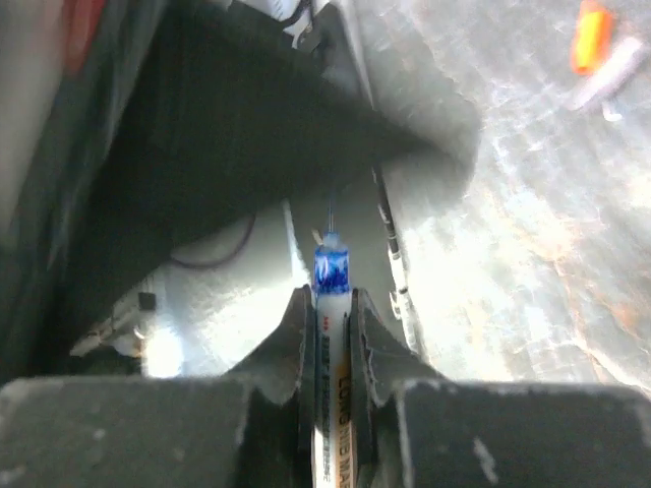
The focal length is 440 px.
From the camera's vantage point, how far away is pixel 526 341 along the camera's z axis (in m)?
0.244

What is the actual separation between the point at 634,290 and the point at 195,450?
234 mm

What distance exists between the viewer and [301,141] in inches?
3.68

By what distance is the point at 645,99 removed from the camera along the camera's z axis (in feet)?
0.673

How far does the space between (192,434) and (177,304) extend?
0.655m

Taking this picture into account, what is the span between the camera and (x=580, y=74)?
229 mm

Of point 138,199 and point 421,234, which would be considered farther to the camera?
point 421,234

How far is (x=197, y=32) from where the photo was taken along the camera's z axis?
7.8 centimetres

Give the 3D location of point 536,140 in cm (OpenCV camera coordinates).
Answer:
(12.1, -5.9, 24.6)

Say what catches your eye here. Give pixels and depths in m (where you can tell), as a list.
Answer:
- white pen barrel (332, 381)
- orange cap (592, 35): 0.224 m
- loose white barrel (609, 73): 0.218 m

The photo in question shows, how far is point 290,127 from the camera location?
0.091 m

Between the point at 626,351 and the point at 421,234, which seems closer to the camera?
the point at 626,351

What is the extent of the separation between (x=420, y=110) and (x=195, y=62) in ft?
0.862

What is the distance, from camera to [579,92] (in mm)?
229

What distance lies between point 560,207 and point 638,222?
0.038 metres

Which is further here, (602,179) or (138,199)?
(602,179)

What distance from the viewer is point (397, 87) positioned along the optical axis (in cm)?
33.6

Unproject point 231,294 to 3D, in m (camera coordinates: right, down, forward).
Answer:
(-0.109, 0.059, 0.518)
